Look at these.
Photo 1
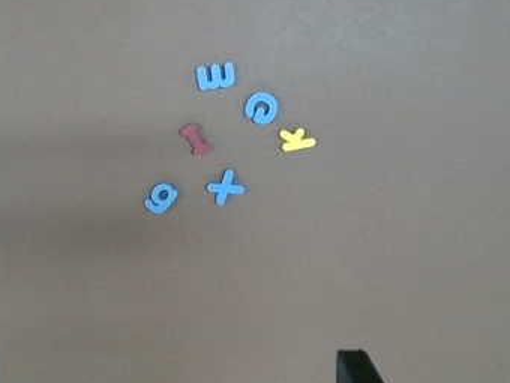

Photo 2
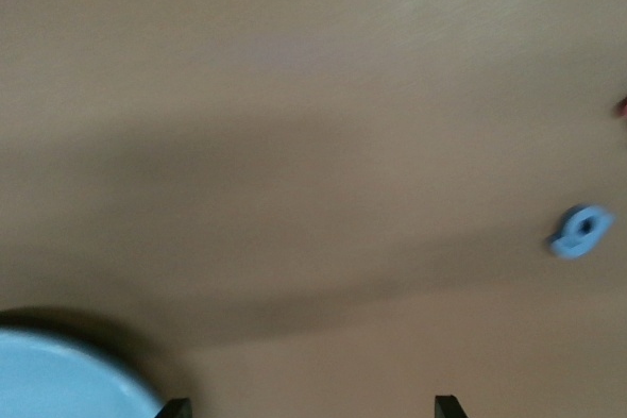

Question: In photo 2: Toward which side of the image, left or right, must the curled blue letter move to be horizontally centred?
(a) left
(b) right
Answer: a

